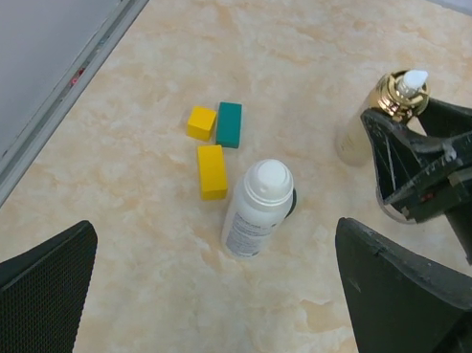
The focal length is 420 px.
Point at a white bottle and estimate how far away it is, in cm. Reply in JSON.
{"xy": [263, 188], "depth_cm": 26.8}
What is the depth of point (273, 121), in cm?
46.7
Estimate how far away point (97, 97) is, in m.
0.467
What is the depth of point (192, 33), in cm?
51.4
